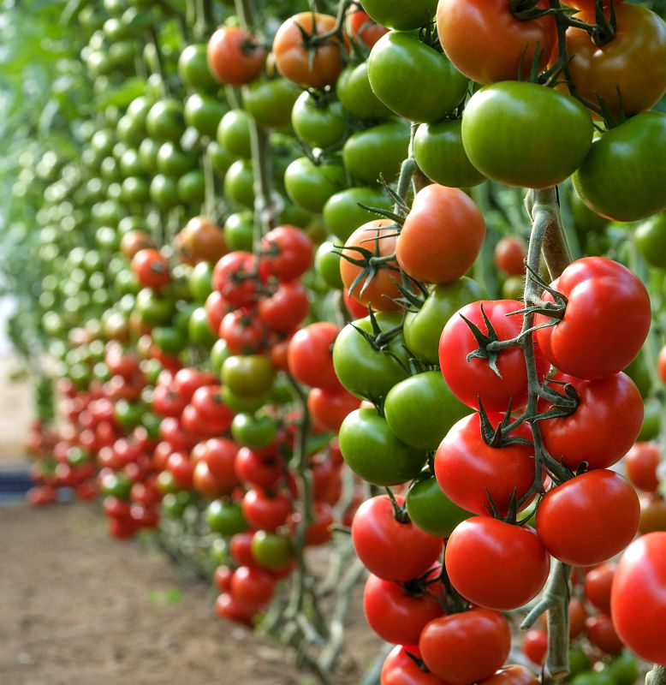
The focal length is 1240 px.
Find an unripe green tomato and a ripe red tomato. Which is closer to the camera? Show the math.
Unripe green tomato: at (423, 410), depth ≈ 84.3 cm
Ripe red tomato: at (596, 319), depth ≈ 69.1 cm
Comparison: 69.1 < 84.3
Answer: ripe red tomato
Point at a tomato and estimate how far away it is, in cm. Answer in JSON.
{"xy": [526, 134], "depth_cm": 70.9}
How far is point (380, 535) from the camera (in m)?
0.925
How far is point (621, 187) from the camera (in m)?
0.728
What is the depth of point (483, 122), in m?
0.723
